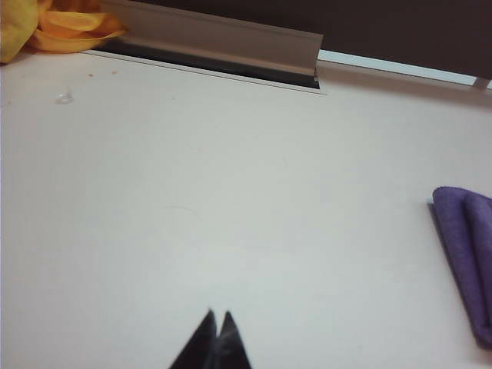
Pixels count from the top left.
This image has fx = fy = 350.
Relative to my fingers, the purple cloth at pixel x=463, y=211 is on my right.
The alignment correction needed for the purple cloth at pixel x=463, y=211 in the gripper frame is 19 centimetres right and 9 centimetres down.
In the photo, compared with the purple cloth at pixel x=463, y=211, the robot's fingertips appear lower.
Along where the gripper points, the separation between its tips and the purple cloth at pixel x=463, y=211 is 19 centimetres.
